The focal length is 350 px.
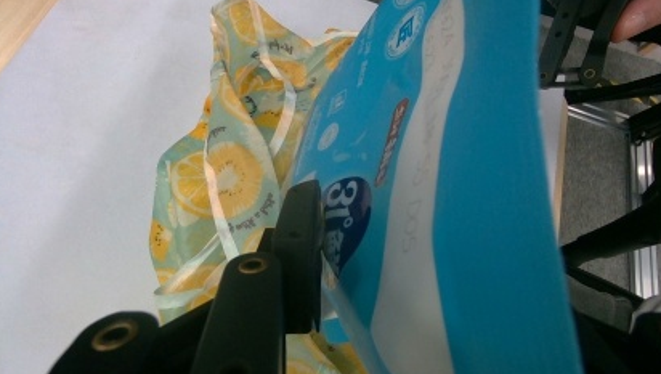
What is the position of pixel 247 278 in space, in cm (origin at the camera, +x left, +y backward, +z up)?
(1.7, -7.2, -1.9)

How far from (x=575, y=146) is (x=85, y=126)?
1.620 metres

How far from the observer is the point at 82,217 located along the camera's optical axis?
264 mm

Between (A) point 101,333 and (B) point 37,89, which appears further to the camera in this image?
(B) point 37,89

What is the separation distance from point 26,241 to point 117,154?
8.8 cm

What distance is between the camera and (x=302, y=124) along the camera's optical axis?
237 millimetres

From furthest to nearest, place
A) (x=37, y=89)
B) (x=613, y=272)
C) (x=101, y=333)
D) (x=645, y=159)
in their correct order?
(x=645, y=159)
(x=613, y=272)
(x=37, y=89)
(x=101, y=333)

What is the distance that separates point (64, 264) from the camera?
0.253m

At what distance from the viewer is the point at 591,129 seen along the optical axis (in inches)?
56.24

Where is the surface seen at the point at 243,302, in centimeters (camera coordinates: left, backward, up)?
(1.6, -6.5, -2.2)

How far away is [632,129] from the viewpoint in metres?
1.345

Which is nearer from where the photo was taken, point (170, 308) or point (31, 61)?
point (170, 308)

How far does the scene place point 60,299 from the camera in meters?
0.245

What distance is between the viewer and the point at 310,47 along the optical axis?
0.291 metres

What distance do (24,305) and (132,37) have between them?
0.236m

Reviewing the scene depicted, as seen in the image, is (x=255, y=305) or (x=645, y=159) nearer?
(x=255, y=305)

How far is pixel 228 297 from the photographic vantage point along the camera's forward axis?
2.61 inches

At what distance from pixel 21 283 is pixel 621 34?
41.2cm

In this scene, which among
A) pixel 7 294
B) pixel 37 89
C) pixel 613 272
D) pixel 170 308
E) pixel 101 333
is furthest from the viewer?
pixel 613 272

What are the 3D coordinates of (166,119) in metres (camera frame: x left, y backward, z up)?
(0.142, -0.300, 0.058)

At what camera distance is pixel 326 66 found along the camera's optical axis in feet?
0.864

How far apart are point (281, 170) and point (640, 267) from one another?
1502mm

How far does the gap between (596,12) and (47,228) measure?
0.390 meters
